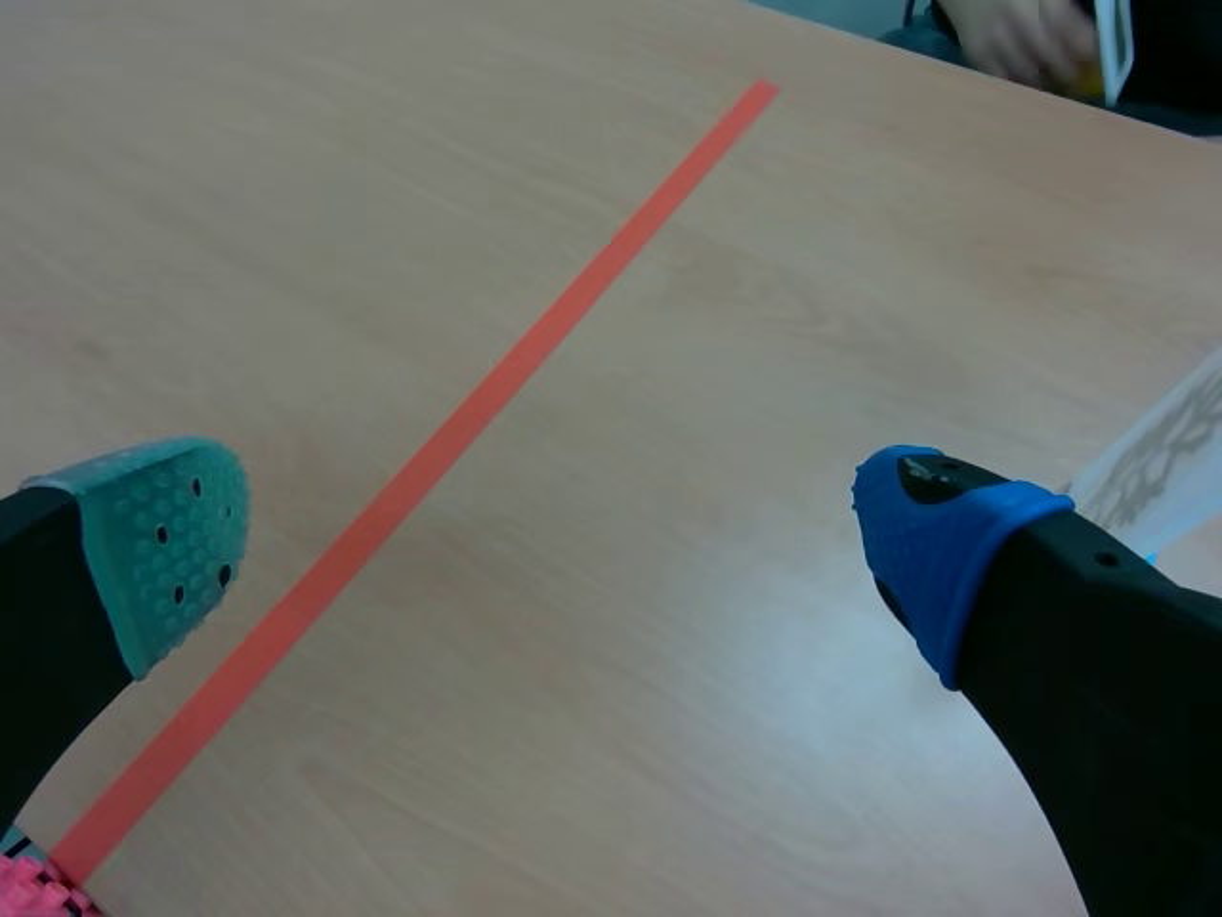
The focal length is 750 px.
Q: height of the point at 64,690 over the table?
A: It's 24.5 cm up.
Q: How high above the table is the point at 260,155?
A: Its height is 0.0 cm.
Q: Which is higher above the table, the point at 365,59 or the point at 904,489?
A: It's the point at 904,489.
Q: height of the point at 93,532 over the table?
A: It's 25.1 cm up.
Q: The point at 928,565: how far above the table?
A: It's 23.9 cm up.
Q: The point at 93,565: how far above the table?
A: It's 24.9 cm up.
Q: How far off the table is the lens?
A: It's 32.8 cm up.
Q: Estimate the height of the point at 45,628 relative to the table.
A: It's 25.1 cm up.
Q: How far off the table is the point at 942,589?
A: It's 24.0 cm up.
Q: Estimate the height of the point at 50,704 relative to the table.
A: It's 24.5 cm up.
